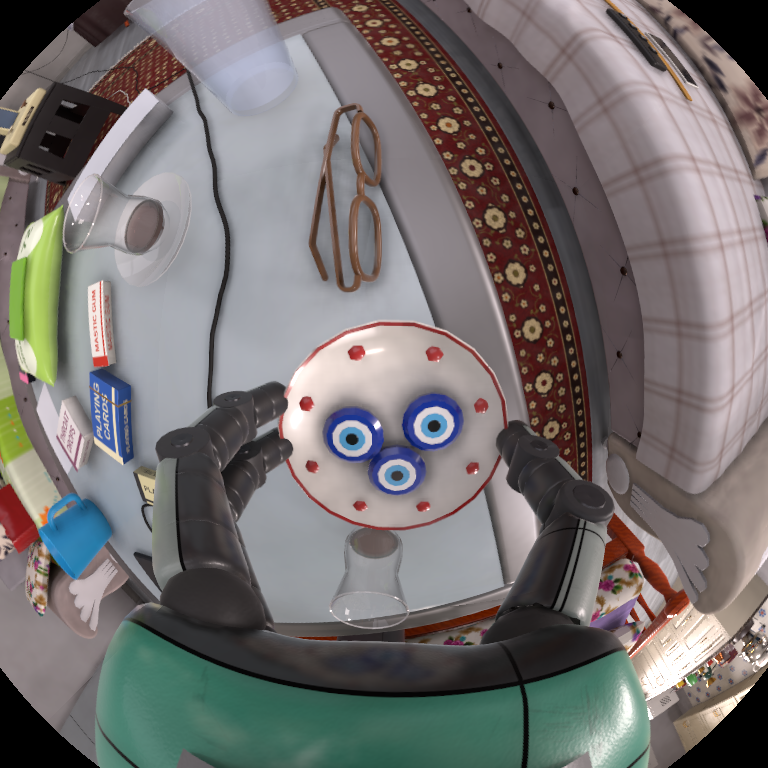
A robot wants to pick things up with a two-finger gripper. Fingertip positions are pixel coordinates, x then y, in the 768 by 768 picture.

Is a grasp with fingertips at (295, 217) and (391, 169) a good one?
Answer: Yes

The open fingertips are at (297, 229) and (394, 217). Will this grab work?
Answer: Yes

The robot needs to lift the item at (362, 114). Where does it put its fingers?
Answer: [[304, 202], [395, 197]]

